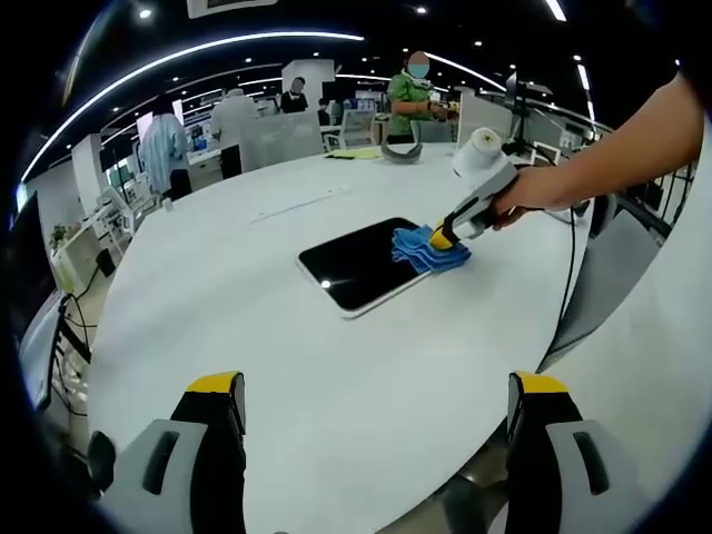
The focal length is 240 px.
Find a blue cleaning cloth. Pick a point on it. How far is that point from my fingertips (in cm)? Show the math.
Where the fingertips would meet: pixel (365, 363), depth ≈ 12.4 cm
Blue cleaning cloth: pixel (412, 244), depth ≈ 37.7 cm
Ahead = object depth - fingertip depth = 37.7 - 12.4 = 25.3 cm
Right of the fingertips ≈ 7.1 cm
Down from the fingertips ≈ -9.8 cm
Straight-line distance = √(ahead² + right² + down²) = √(25.3² + 7.1² + (-9.8)²) = 28.0 cm
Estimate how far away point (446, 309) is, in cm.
29.5
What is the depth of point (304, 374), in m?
0.227
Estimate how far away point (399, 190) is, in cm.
63.5
